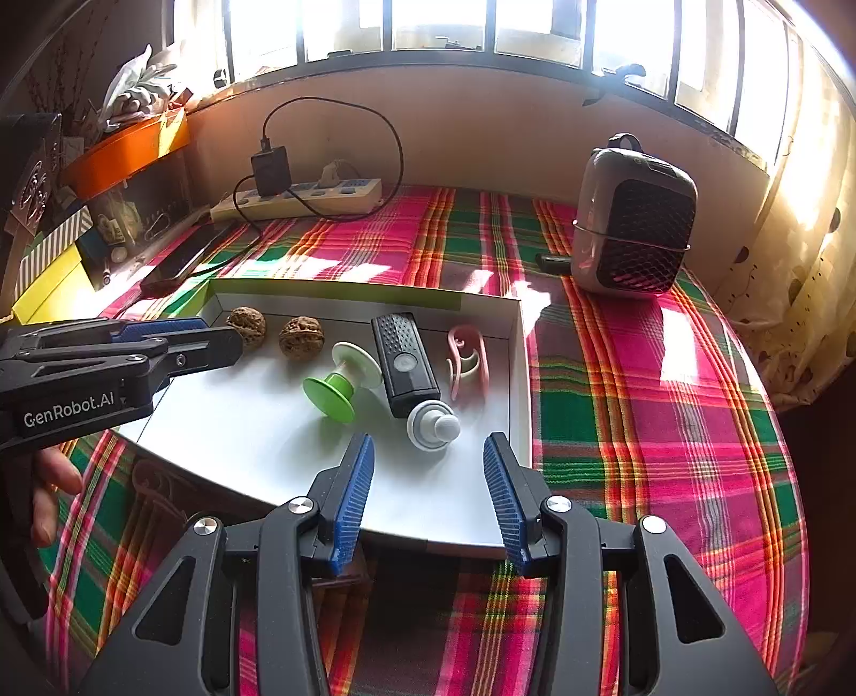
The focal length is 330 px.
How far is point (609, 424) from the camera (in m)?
0.178
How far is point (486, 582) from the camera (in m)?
0.122
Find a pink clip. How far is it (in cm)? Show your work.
Position in the image: (468, 356)
Opposite edges: (447, 363), (487, 360)
Apparent span = sqrt((487 - 447)^2 + (363 - 360)^2) = 40 px
Real span: about 2.3 cm
Distance = focal length * real span / apparent span = 330 * 2.3 / 40 = 19.0 cm
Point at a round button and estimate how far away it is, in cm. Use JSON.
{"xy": [405, 361], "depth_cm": 17.9}
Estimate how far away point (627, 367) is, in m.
0.209
